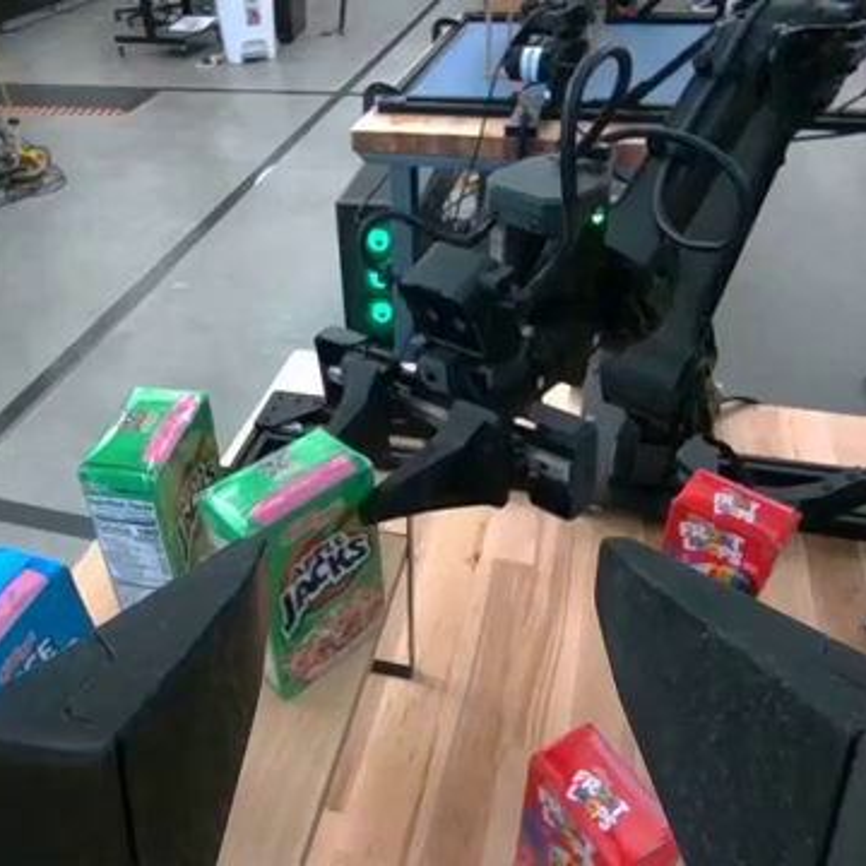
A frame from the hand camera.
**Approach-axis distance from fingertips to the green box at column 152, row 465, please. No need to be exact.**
10 inches.

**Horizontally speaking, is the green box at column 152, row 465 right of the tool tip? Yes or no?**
No.

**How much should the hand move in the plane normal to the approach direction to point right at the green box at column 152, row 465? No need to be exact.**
Left: 5 inches, down: 3 inches.

